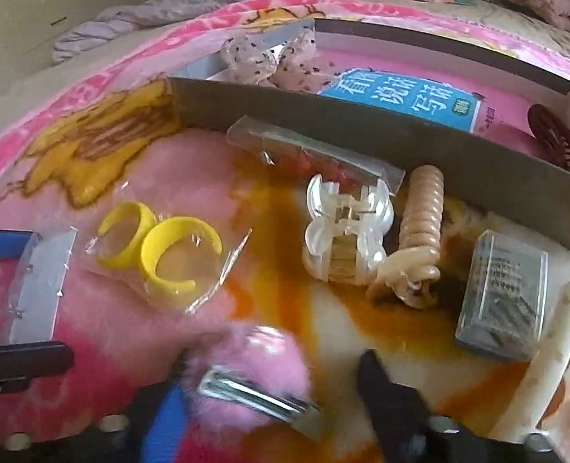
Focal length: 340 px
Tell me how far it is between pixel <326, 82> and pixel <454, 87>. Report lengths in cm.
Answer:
About 13 cm
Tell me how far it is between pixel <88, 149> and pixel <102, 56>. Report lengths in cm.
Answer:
About 62 cm
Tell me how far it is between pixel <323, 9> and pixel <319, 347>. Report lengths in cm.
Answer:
About 64 cm
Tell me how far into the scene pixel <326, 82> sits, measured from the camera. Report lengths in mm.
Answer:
About 231 mm
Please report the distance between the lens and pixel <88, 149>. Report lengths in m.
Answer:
About 0.24 m
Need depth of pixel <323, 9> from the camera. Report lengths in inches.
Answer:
About 22 in
